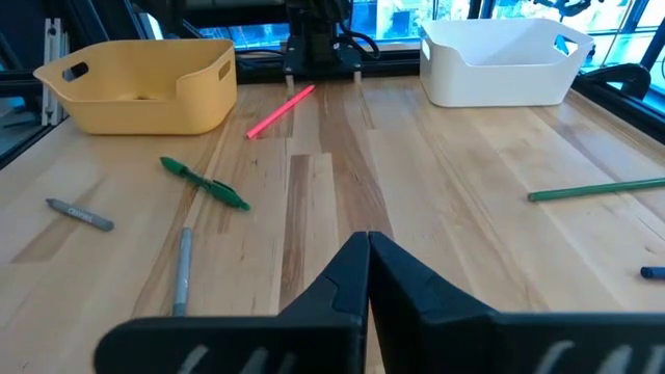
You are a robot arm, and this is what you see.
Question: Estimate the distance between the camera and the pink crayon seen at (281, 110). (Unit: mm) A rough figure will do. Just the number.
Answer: 446

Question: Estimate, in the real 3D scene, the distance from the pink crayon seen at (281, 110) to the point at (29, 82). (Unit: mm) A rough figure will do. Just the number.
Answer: 412

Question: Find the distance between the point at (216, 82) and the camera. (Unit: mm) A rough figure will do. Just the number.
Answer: 392

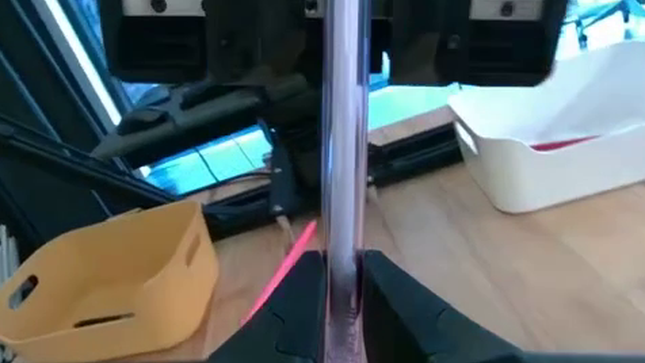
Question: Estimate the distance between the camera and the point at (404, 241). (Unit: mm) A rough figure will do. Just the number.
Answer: 411

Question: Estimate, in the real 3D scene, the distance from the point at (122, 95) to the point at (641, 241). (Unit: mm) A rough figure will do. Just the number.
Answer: 3626

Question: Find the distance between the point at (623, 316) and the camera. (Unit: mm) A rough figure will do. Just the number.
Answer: 277

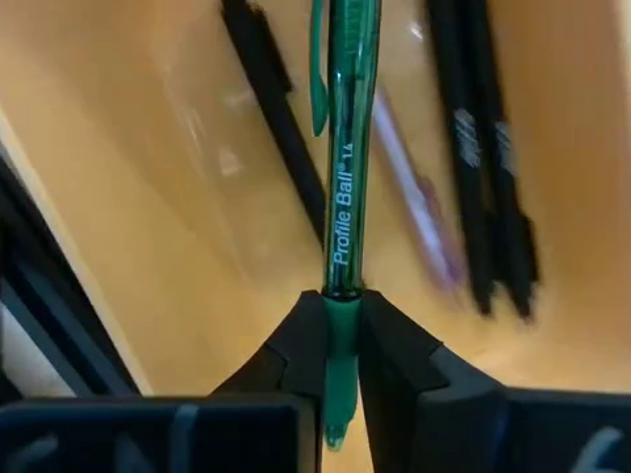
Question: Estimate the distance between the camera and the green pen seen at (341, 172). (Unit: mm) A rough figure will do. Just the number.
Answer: 90

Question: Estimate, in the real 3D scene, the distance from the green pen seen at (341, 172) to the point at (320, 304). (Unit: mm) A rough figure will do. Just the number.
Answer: 29

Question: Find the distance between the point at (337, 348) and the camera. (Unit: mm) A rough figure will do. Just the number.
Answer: 93

